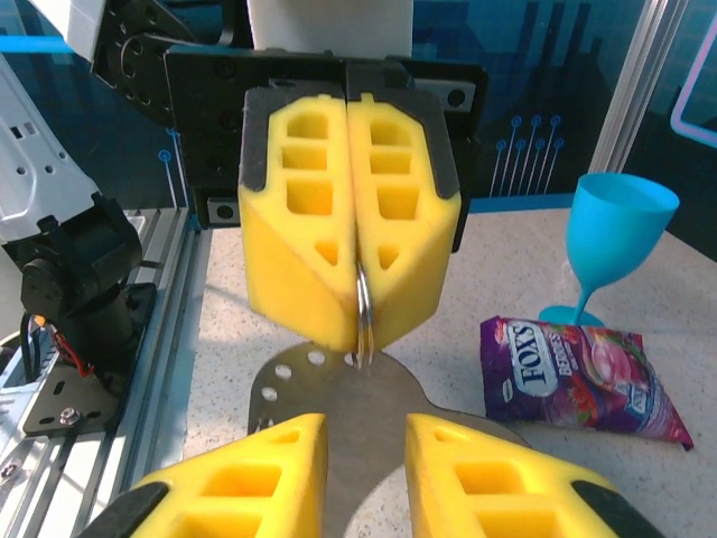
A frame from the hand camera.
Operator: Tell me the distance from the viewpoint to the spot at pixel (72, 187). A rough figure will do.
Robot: 34 centimeters.
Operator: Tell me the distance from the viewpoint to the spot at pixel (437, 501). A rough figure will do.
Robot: 6 centimeters.
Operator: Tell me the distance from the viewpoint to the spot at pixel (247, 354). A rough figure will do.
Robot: 44 centimeters.
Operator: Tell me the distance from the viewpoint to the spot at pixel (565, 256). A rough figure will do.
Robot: 62 centimeters.
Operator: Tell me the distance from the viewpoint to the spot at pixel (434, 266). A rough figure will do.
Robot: 10 centimeters.
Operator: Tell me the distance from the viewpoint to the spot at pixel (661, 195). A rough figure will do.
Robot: 40 centimeters.
